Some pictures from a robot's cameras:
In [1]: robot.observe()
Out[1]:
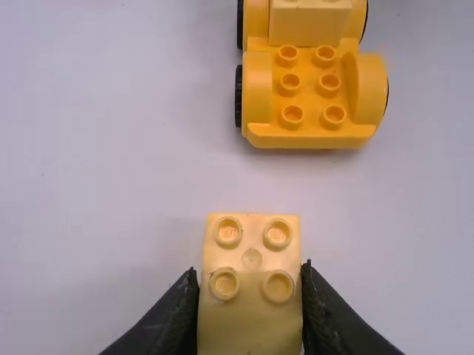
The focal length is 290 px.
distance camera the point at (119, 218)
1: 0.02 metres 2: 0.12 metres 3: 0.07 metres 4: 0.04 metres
2: 0.12 metres
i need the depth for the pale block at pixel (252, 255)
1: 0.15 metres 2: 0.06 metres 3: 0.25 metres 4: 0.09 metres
4: 0.09 metres
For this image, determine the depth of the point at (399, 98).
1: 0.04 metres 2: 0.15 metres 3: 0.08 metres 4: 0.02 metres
2: 0.15 metres
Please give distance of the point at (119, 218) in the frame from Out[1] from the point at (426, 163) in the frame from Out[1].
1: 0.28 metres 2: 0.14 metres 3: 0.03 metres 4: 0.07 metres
2: 0.14 metres
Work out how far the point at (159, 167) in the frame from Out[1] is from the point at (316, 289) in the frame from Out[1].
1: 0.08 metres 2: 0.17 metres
1: 0.08 metres
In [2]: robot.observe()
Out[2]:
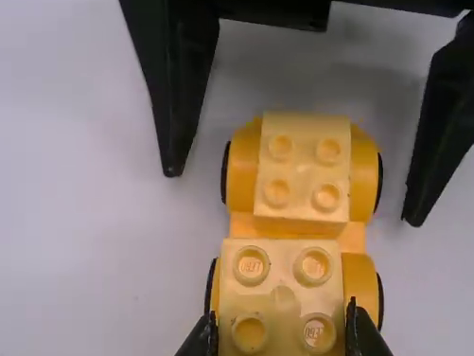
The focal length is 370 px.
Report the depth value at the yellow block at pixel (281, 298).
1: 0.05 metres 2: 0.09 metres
2: 0.09 metres
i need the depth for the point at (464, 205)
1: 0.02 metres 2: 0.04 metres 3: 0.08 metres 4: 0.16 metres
4: 0.16 metres
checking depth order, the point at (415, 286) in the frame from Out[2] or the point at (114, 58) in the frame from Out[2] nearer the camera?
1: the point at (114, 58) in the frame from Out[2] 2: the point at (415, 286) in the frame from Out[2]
2: the point at (415, 286) in the frame from Out[2]
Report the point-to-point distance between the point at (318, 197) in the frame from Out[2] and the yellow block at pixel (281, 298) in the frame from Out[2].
0.04 metres.
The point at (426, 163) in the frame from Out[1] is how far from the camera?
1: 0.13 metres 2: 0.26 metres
1: 0.13 metres
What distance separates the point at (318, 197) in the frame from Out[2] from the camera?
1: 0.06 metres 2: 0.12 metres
2: 0.12 metres
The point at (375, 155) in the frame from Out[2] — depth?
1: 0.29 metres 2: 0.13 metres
2: 0.13 metres
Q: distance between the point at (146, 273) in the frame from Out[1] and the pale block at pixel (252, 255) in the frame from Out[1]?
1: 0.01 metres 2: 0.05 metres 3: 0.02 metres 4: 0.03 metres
2: 0.05 metres
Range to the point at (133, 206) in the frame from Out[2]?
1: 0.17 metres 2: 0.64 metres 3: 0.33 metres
1: 0.17 metres
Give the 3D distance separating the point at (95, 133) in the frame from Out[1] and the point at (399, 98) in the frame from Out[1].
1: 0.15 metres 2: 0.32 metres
1: 0.15 metres
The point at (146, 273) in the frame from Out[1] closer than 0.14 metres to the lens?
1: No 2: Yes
2: Yes
